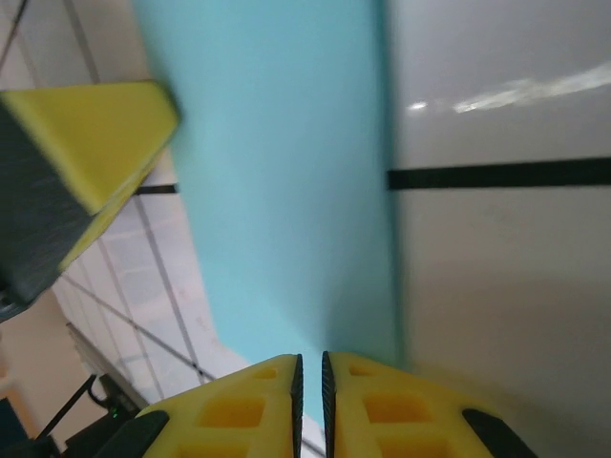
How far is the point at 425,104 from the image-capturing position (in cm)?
6.3

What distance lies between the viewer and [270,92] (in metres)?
0.09

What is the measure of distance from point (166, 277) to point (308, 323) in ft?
0.34

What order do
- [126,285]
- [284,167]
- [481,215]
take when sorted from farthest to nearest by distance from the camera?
[126,285] → [284,167] → [481,215]

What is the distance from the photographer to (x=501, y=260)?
6.4 cm

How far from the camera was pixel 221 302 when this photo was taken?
0.15 metres

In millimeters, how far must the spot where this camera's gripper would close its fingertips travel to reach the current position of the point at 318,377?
22

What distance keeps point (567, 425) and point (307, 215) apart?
6.5 cm

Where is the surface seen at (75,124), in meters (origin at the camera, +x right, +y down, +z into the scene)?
(-0.060, -0.028, 0.098)

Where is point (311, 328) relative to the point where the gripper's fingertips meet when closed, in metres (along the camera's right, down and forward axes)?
(0.000, -0.007, 0.016)

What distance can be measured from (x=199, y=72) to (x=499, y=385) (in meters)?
0.11

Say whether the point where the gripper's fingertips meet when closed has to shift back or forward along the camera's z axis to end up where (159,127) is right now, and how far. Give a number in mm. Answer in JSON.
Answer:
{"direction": "forward", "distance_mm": 22}

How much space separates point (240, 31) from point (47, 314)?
0.68 m

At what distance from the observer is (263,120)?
0.09 meters

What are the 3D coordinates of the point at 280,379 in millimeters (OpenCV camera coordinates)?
(-5, 29, 75)

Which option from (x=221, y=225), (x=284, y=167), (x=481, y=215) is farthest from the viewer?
(x=221, y=225)

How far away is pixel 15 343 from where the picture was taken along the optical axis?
0.58m

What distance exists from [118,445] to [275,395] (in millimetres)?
26

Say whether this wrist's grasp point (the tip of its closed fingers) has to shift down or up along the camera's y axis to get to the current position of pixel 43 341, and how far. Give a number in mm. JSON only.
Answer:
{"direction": "down", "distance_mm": 142}

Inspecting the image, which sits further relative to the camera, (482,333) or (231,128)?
(231,128)

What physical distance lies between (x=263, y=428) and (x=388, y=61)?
0.211 feet

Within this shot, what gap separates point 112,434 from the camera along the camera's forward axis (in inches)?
15.43

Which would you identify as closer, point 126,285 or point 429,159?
point 429,159

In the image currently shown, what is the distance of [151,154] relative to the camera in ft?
0.37

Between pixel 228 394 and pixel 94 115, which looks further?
pixel 94 115

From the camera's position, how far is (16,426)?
600 millimetres

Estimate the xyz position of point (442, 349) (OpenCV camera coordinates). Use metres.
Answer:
(0.029, 0.025, 0.080)
